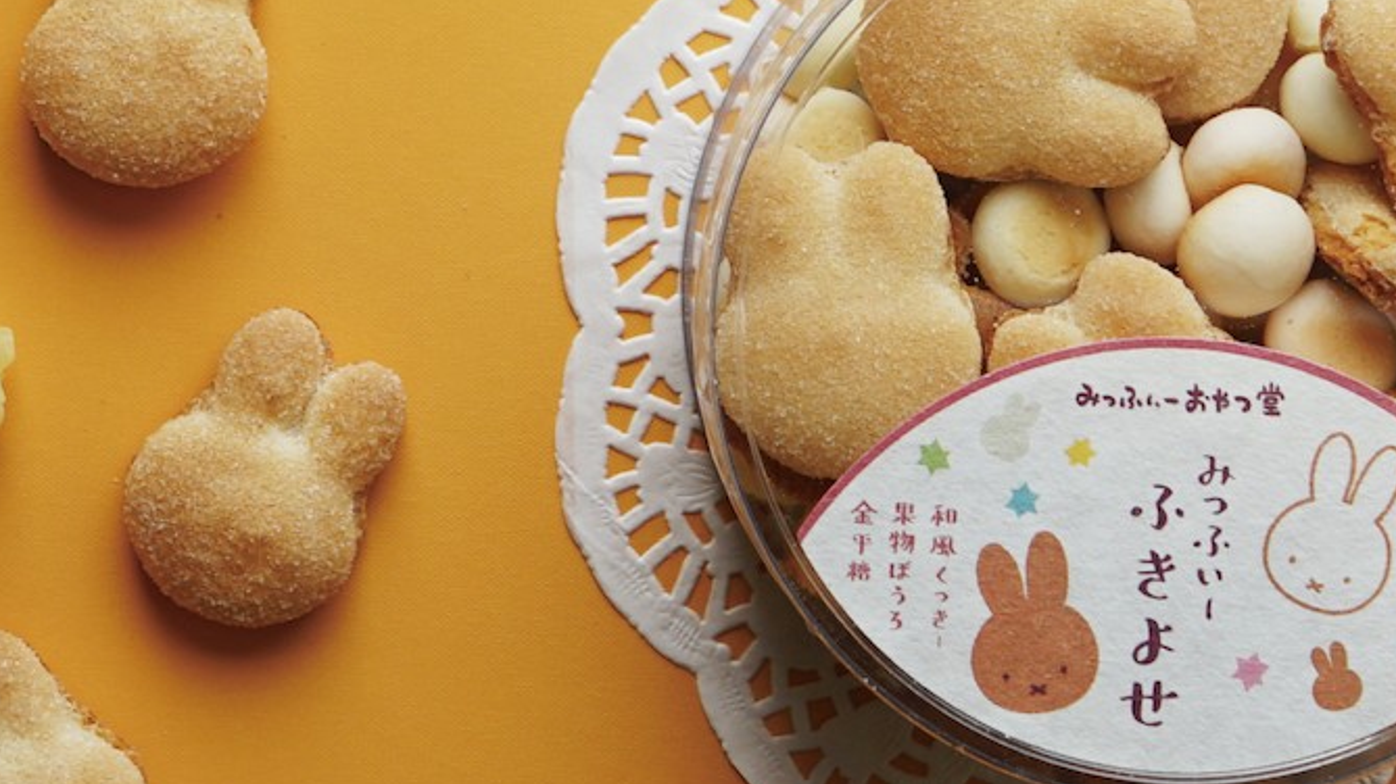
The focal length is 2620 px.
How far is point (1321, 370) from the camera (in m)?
0.24
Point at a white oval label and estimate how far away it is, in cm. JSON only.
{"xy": [1175, 561], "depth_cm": 24.0}
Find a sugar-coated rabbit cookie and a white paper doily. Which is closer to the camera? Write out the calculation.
Sugar-coated rabbit cookie: pixel (1025, 61), depth: about 24.4 cm
White paper doily: pixel (764, 641), depth: about 27.5 cm
Compare the depths: 24.4 < 27.5
Answer: sugar-coated rabbit cookie
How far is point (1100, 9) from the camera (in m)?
0.24
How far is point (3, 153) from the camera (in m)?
0.28
